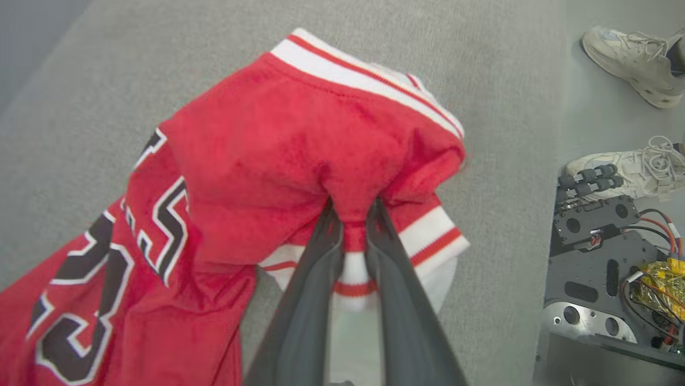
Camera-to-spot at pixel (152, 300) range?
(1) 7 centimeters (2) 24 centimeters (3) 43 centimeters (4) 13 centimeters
4
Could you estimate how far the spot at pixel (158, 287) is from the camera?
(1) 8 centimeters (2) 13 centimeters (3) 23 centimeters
2
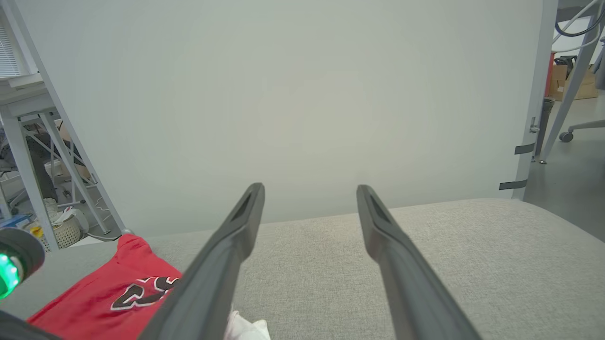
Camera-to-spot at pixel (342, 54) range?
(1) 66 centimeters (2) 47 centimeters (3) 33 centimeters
2
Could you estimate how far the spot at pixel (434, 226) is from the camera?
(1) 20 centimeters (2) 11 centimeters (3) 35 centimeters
3
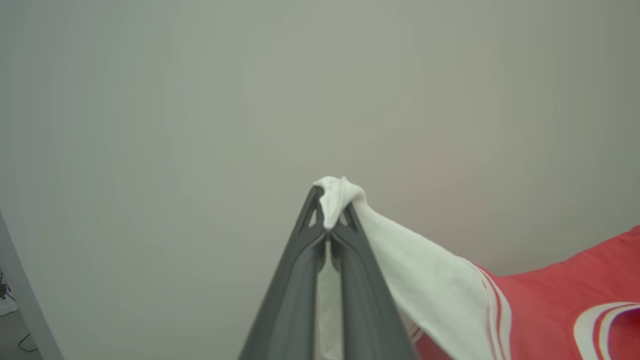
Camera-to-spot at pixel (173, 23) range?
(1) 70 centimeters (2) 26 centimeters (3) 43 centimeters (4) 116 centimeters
2
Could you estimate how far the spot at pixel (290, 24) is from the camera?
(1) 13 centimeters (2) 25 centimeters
2
